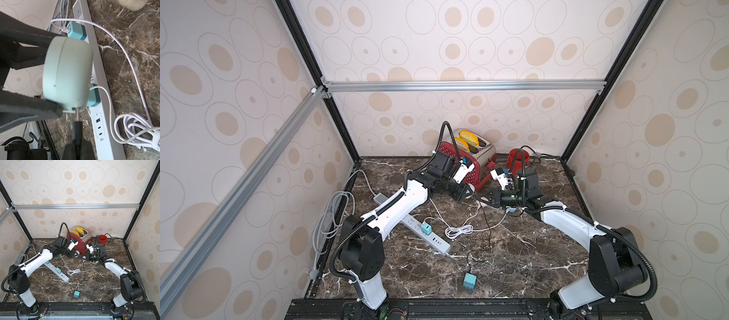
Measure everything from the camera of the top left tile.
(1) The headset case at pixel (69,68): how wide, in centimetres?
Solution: 2.7 centimetres.
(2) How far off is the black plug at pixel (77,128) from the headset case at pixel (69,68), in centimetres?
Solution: 3.2 centimetres.
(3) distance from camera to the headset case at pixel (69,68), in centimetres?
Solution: 9.1 centimetres.
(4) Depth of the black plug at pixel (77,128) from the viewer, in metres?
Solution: 0.093 metres.
